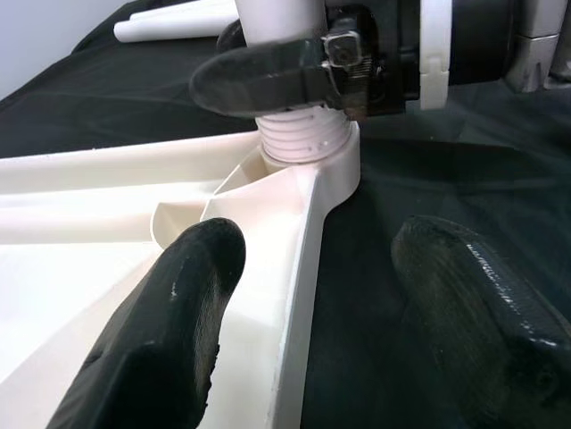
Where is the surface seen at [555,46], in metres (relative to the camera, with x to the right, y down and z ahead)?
(0.098, -0.060, 0.131)

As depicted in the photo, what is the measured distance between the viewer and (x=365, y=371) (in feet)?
0.491

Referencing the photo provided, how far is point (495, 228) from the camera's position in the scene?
188 mm

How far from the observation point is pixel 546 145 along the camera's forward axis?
8.53 inches

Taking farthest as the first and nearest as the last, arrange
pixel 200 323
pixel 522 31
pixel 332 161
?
pixel 332 161 → pixel 522 31 → pixel 200 323

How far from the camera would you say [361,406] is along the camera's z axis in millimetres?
140

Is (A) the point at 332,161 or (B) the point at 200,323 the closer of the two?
(B) the point at 200,323

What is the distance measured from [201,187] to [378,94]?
119 millimetres

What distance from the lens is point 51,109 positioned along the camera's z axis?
1.416 ft

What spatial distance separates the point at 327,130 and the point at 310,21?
0.165 ft

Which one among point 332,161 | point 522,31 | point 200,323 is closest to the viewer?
point 200,323

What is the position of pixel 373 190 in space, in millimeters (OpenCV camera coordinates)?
(52, -13, 220)

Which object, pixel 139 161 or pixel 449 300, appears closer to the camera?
pixel 449 300

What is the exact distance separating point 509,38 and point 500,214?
95 mm

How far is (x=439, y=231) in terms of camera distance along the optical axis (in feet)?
0.262

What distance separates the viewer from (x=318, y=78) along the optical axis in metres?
0.131

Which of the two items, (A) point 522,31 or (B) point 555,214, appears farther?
(B) point 555,214

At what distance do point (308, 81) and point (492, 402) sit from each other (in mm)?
110

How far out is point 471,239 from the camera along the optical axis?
74mm

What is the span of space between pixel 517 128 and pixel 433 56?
0.446ft

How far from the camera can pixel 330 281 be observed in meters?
0.181

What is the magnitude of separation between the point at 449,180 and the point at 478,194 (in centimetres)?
1.9

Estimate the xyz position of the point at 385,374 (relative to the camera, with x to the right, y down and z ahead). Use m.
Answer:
(0.040, 0.066, 0.146)
